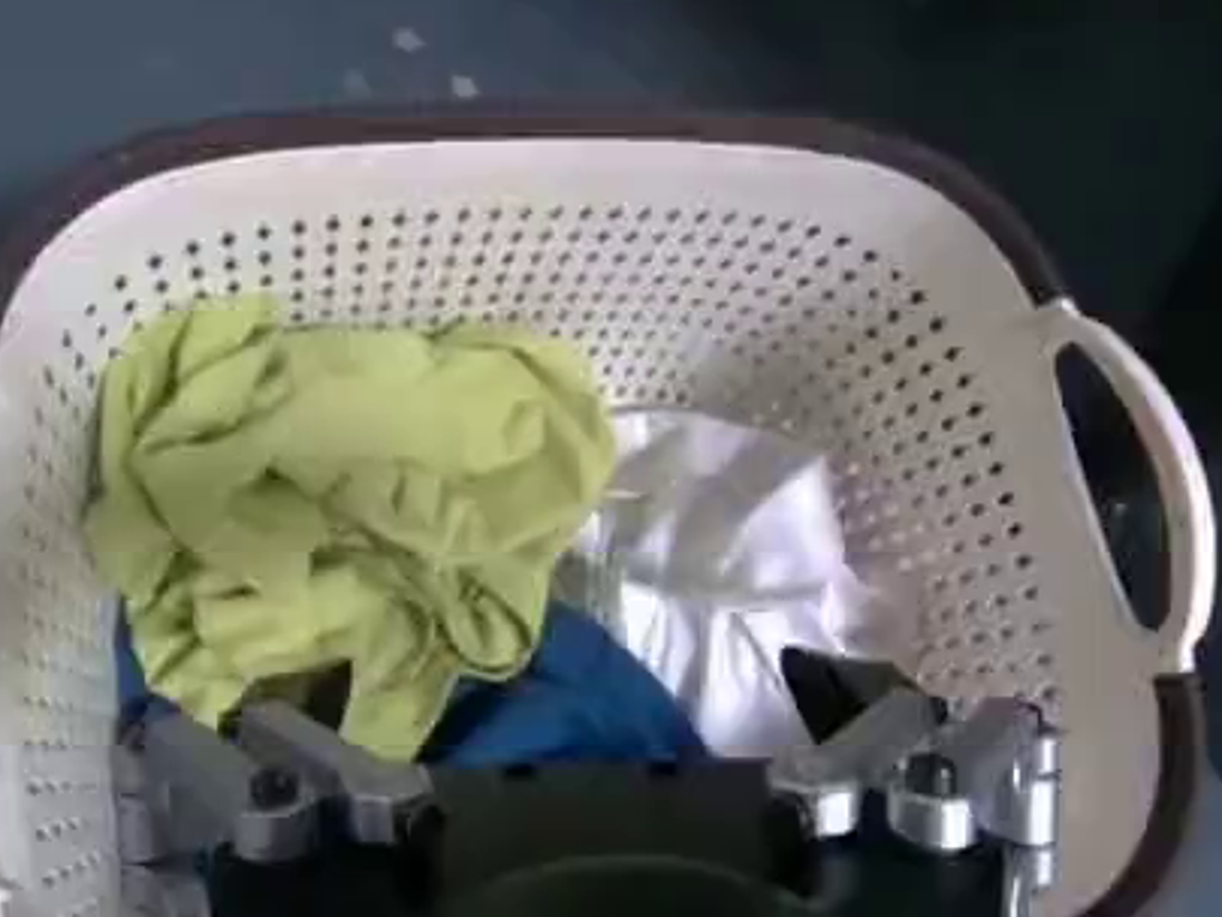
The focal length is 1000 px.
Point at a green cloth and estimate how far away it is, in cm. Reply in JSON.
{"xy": [351, 499], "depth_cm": 38.3}
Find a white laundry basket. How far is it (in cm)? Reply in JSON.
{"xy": [475, 167], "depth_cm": 35.3}
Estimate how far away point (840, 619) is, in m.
0.438
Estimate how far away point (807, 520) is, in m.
0.449
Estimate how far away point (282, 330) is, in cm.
39.9
